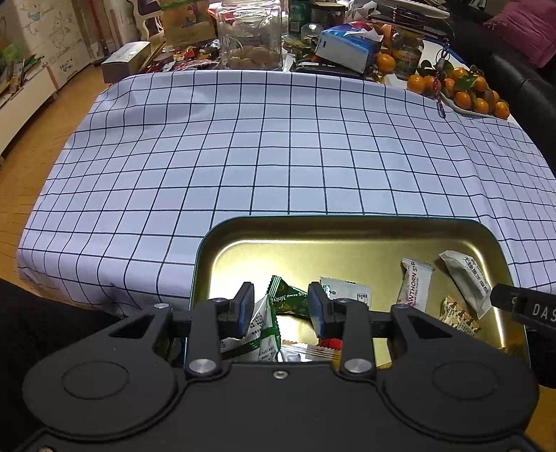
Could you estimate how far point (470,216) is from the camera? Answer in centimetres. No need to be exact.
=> 27 centimetres
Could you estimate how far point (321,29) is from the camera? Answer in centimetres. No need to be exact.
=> 46 centimetres
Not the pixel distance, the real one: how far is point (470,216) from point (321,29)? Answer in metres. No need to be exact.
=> 0.48 metres
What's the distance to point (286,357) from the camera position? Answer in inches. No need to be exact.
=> 7 inches
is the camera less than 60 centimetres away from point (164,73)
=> yes
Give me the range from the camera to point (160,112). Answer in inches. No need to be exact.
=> 15 inches
